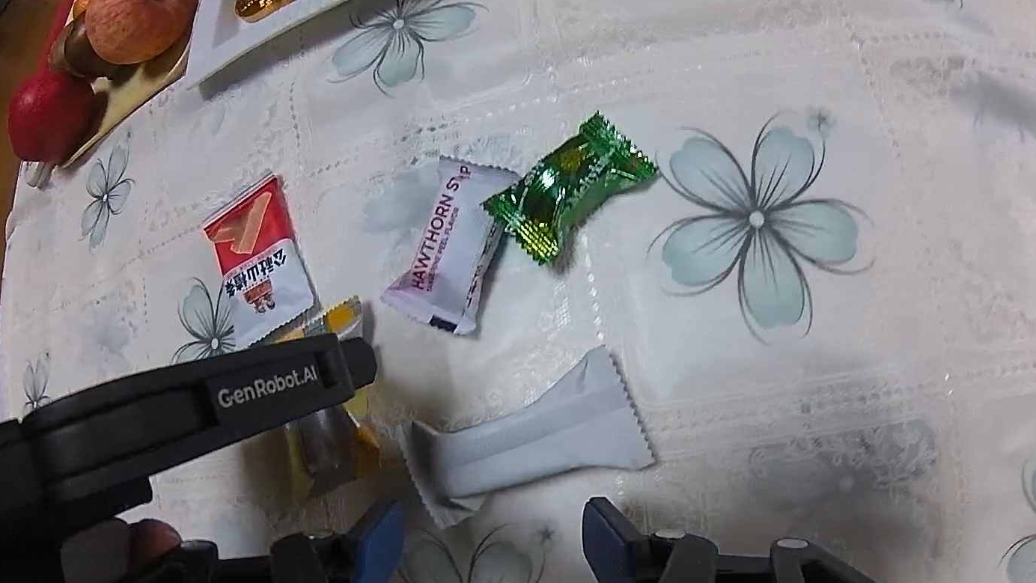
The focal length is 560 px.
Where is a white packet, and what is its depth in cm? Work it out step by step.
Pixel: (528, 441)
Edge pixels: (415, 483), (634, 403)
Size in the image = sqrt((634 - 415)**2 + (483 - 403)**2) = 233 px
True size ~ 8.7 cm
Distance from the camera = focal length * true size / size in the image = 560 * 8.7 / 233 = 20.9 cm
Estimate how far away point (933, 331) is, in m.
0.15
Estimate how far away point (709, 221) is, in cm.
18.2
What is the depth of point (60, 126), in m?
0.30
